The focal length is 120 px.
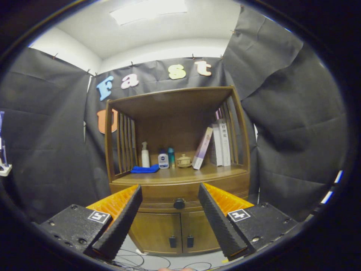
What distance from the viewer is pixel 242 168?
0.437m

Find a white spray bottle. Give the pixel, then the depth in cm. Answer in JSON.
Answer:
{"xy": [145, 155], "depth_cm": 70.0}

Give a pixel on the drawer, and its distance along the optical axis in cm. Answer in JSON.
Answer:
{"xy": [166, 197], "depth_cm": 37.6}

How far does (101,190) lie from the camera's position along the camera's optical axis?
971 millimetres

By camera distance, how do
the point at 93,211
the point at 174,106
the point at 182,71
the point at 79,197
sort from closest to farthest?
the point at 93,211, the point at 174,106, the point at 79,197, the point at 182,71

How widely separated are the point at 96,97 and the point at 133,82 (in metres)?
0.502

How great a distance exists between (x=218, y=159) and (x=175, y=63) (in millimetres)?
1323

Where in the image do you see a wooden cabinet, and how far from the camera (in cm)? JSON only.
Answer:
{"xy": [177, 165], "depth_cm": 71.0}

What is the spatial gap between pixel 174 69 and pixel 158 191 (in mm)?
1358

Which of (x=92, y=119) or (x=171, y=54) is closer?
(x=92, y=119)

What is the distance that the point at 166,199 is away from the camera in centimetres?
37.5

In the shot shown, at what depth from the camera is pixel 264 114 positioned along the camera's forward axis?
0.822 meters

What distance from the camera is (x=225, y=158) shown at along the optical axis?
55.8 centimetres

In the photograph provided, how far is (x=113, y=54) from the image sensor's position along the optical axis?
150.6 cm

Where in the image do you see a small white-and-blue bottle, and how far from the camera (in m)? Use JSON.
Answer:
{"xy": [163, 159], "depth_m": 0.700}

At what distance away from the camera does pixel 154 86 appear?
115.5cm

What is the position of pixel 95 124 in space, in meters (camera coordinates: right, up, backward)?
(-0.894, 0.142, -1.043)

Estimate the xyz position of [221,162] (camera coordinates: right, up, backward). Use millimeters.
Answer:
(210, -156, -573)

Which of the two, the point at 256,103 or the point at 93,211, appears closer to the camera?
the point at 93,211

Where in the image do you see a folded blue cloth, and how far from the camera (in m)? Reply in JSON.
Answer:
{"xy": [144, 169], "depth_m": 0.581}

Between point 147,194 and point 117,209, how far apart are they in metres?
0.354
